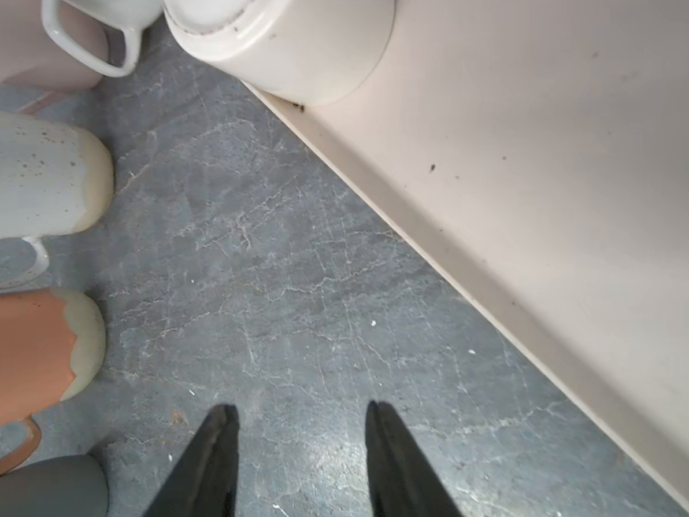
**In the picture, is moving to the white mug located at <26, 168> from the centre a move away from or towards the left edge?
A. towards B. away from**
A

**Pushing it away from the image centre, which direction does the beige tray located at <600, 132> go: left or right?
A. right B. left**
A

